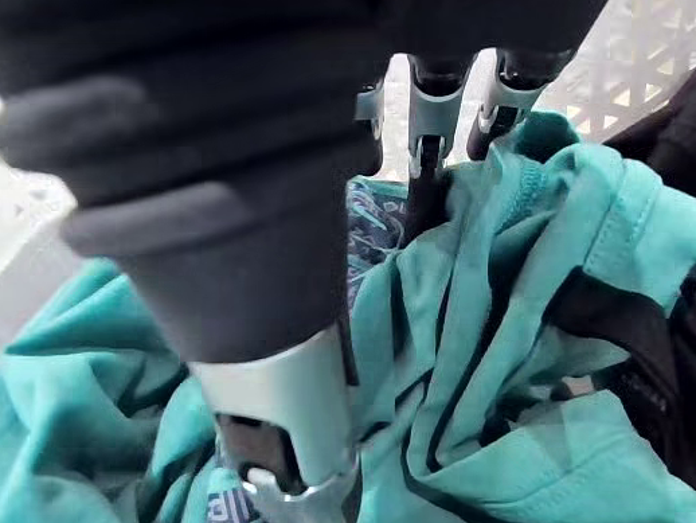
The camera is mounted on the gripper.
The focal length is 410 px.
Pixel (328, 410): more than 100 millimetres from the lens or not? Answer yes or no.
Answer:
No
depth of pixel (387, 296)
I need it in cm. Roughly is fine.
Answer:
13 centimetres, roughly.
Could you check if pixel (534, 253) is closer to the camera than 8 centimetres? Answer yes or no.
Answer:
No
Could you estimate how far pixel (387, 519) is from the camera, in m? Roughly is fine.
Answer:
It's roughly 0.12 metres from the lens.
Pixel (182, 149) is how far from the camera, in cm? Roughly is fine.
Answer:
About 5 centimetres from the camera.
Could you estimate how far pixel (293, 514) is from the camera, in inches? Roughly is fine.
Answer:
I'd say 3 inches.
